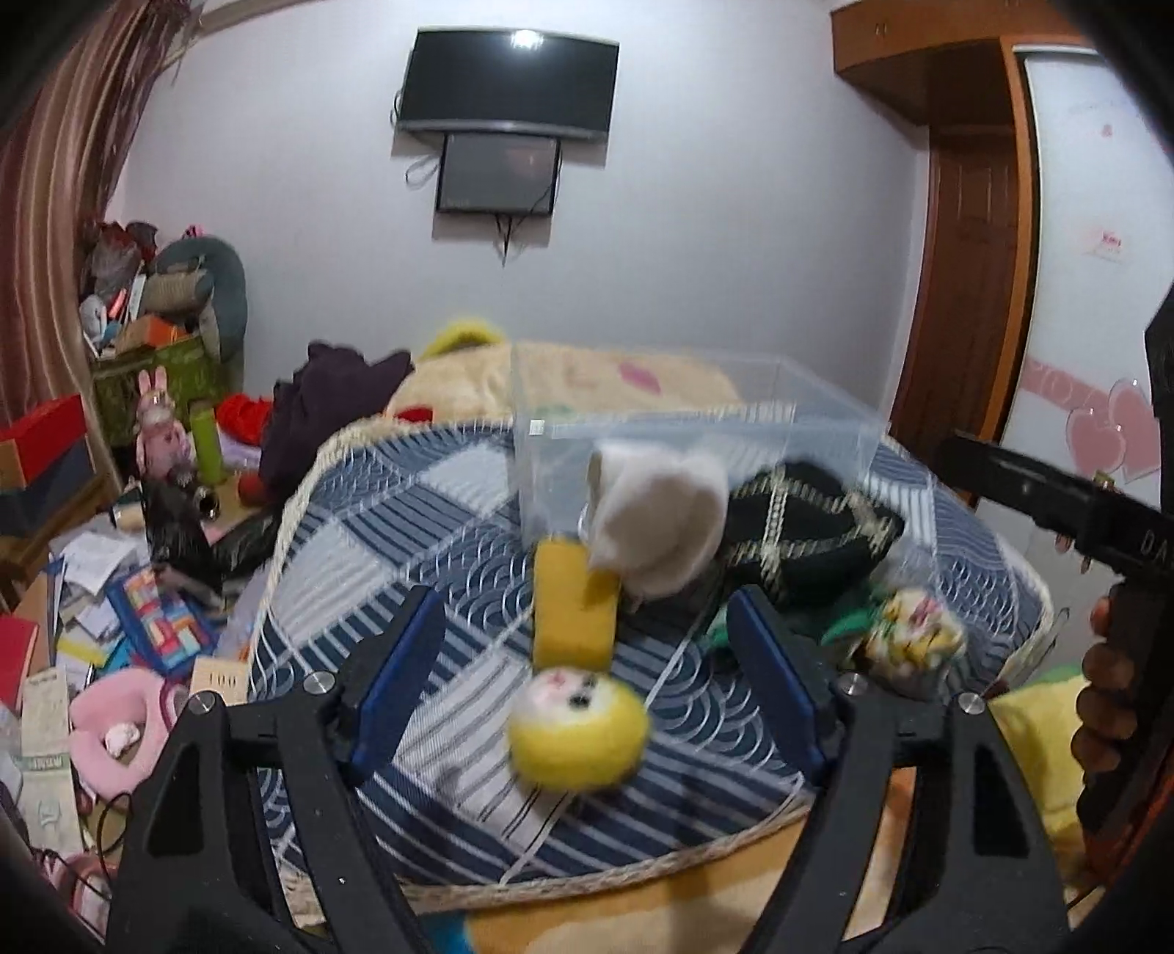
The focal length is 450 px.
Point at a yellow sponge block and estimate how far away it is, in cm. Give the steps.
Position in the image: (574, 606)
Edges: (532, 603), (617, 605)
Apparent size = sqrt((617 - 532)^2 + (605 - 603)^2) = 85 px
Actual size: about 3.5 cm
Depth = focal length * actual size / apparent size = 450 * 3.5 / 85 = 18.5 cm
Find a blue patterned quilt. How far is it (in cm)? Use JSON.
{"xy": [412, 529], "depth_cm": 26.4}
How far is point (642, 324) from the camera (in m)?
1.667
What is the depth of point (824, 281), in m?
1.727
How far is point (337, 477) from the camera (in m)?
0.313
